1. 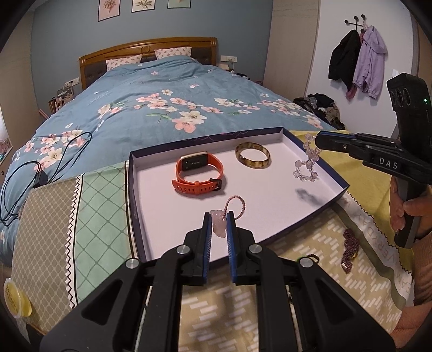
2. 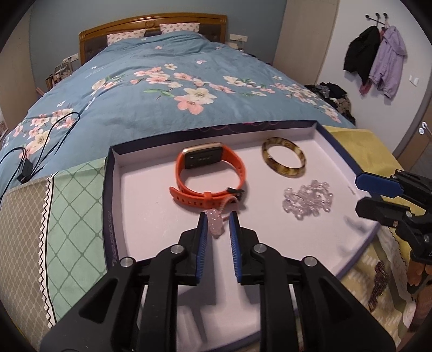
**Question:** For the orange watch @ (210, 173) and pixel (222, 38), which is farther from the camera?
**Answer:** pixel (222, 38)

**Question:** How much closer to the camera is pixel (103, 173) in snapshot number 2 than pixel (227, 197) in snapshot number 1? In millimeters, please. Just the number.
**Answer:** 64

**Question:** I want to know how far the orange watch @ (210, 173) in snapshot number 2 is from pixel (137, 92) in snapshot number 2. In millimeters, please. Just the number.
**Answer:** 359

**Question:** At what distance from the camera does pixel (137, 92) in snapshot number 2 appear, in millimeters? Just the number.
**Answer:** 368

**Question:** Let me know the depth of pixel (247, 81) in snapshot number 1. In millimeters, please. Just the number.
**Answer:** 1165

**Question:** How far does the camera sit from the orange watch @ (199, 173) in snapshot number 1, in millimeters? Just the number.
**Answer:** 245

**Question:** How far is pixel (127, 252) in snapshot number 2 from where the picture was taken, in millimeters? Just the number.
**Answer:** 109

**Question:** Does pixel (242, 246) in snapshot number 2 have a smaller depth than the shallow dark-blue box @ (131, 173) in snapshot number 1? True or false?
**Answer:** true

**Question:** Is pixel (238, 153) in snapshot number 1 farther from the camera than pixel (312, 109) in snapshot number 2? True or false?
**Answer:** false

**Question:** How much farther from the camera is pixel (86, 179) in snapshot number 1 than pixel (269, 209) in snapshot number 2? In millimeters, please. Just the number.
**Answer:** 60

